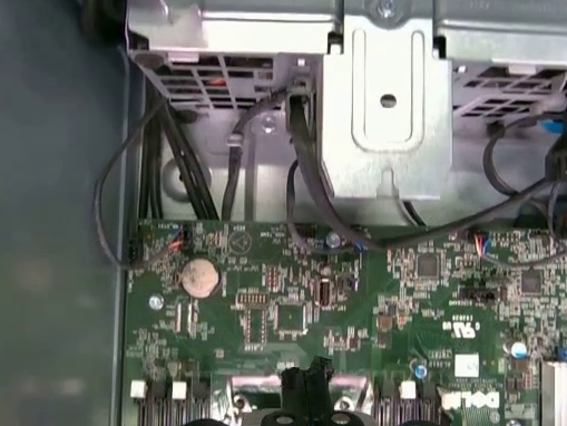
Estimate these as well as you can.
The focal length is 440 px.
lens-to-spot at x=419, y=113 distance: 16.2 cm.
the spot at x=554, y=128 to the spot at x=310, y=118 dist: 14.8 cm.
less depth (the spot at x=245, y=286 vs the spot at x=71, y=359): The spot at x=71, y=359.
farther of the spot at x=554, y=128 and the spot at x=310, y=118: The spot at x=554, y=128.
